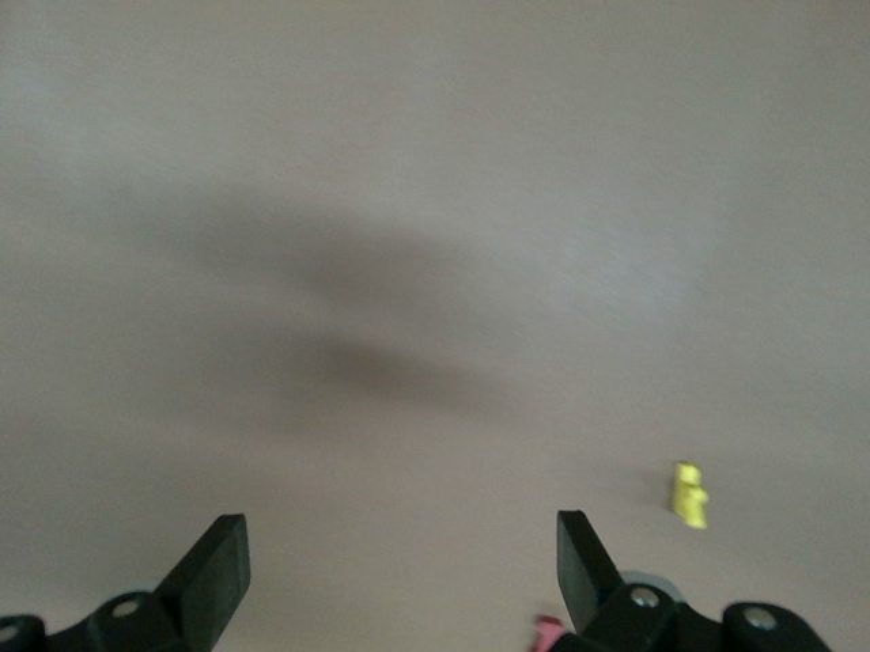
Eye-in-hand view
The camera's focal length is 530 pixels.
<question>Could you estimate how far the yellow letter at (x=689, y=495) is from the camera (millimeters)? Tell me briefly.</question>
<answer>About 327 mm from the camera.</answer>
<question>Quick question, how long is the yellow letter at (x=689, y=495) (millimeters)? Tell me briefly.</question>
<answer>around 42 mm</answer>
